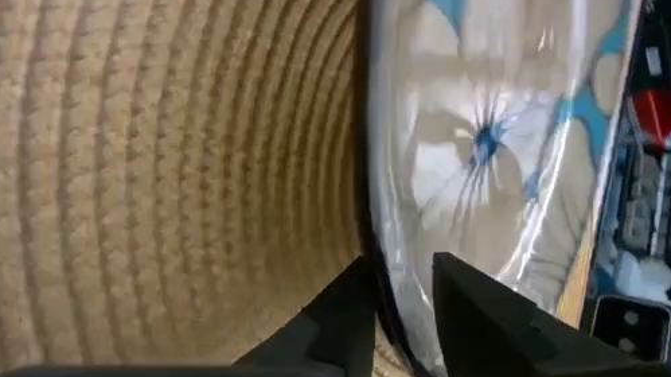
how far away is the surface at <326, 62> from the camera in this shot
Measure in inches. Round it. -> 4 in
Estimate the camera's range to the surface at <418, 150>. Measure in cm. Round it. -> 13 cm
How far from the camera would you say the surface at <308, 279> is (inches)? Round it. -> 4 in
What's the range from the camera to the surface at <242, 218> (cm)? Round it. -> 10 cm
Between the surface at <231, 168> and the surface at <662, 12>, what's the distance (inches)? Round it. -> 23 in
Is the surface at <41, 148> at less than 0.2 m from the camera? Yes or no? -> yes
